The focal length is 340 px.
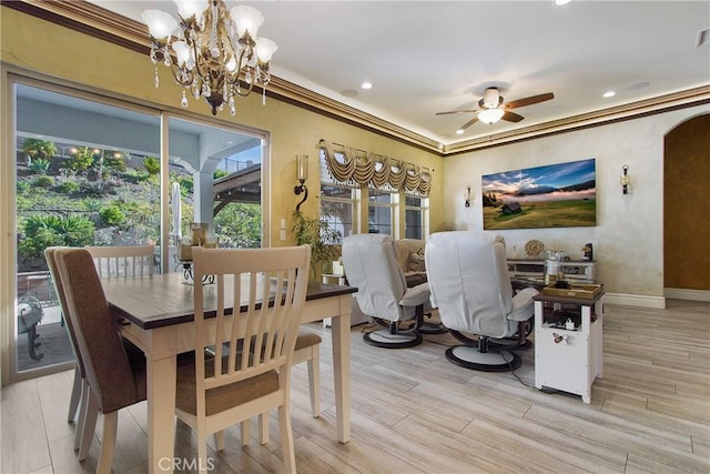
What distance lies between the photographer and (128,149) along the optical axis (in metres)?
3.20

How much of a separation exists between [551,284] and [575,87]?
3341mm

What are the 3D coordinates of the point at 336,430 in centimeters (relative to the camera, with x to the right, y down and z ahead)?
(-10, 108, 191)

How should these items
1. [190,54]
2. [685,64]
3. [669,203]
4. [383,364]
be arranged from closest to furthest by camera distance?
[190,54] → [383,364] → [685,64] → [669,203]

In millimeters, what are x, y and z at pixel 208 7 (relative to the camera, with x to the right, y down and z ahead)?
(-959, -1499, 2227)

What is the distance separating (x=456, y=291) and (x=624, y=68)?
3671 mm

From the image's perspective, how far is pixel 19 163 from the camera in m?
2.65

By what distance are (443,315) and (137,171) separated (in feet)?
10.2

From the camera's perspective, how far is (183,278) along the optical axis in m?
2.26

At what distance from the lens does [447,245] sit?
2568 mm

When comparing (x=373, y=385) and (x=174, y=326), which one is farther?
(x=373, y=385)

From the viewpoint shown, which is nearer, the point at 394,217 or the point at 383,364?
the point at 383,364

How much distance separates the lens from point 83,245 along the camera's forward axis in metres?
2.94

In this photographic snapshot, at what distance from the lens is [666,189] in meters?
5.92

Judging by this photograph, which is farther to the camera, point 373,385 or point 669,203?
point 669,203

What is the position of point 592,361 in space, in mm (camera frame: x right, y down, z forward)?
(1647, 860, 2361)

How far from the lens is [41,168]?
2762 millimetres

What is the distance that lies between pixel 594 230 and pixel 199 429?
6.20 meters

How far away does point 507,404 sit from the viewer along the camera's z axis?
86.7 inches

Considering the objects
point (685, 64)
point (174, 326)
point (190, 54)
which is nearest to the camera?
point (174, 326)

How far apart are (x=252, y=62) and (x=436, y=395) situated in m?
2.73

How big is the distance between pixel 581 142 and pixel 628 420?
4.94 metres

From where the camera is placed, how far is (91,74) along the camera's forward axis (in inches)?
112
